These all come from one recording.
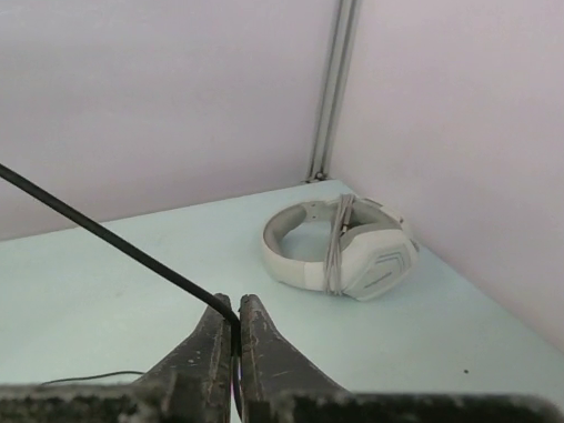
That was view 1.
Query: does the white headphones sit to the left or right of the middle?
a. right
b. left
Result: a
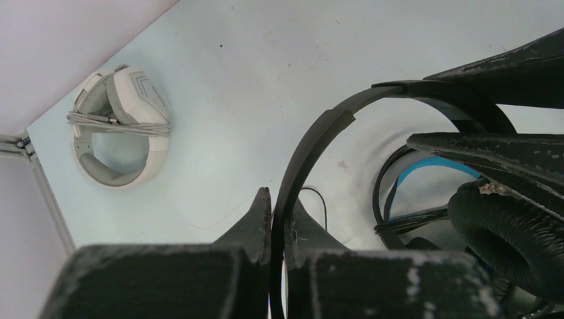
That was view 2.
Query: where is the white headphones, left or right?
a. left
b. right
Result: a
